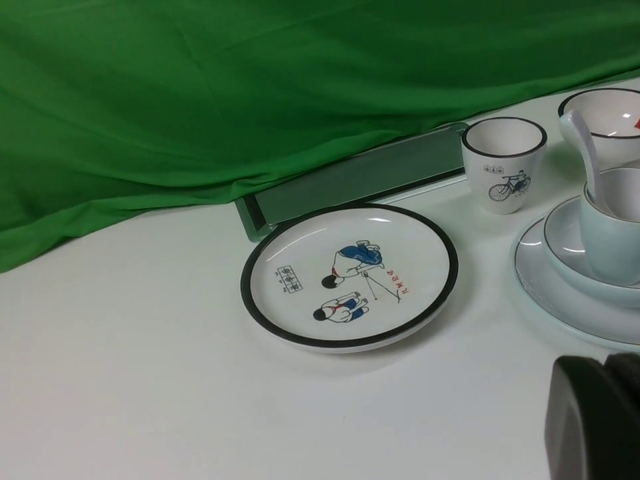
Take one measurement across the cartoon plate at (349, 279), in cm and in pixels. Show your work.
Actual size ≈ 18.4 cm
Opposite edges: (242, 293), (457, 264)
Apparent size = √((457 − 242)² + (293 − 264)²) = 217 px
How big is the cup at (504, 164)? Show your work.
Actual size ≈ 9.4 cm
Opposite edges: (504, 117), (504, 213)
Apparent size = 213 − 117 = 96 px
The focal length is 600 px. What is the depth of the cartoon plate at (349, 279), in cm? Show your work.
Distance from the camera = focal length × actual size ÷ apparent size = 600 × 18.4 ÷ 217 = 50.9 cm
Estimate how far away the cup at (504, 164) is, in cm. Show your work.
Distance from the camera = focal length × actual size ÷ apparent size = 600 × 9.4 ÷ 96 = 58.8 cm
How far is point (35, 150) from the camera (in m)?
0.605
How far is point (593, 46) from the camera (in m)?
0.777
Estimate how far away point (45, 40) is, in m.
0.558
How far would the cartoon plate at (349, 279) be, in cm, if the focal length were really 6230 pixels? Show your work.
Distance from the camera = focal length × actual size ÷ apparent size = 6230 × 18.4 ÷ 217 = 528.3 cm
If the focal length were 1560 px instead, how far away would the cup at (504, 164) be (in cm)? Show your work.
Distance from the camera = focal length × actual size ÷ apparent size = 1560 × 9.4 ÷ 96 = 152.8 cm
